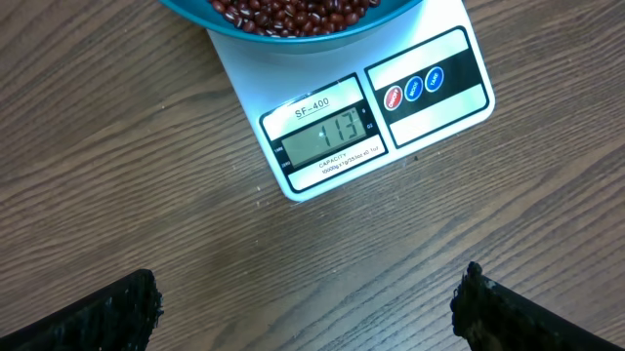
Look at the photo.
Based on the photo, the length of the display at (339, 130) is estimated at 5.2 centimeters.
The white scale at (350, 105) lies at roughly 20.3 centimeters from the camera.
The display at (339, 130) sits 20.5 centimeters from the camera.
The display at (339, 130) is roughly 1.9 centimeters across.
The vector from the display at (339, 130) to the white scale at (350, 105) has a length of 1.7 centimeters.
